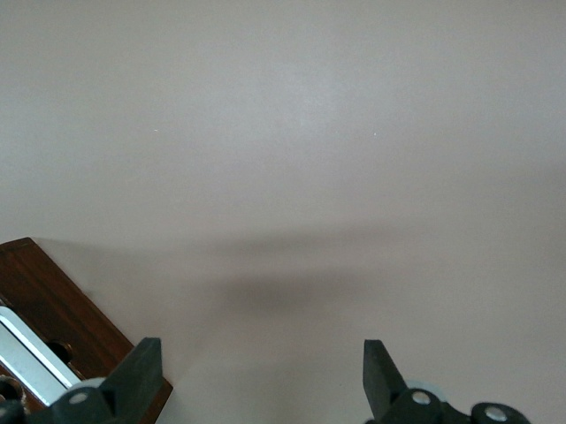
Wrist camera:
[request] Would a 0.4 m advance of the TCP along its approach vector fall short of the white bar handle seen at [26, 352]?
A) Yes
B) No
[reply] B) No
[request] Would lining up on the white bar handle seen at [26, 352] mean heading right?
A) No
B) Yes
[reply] A) No
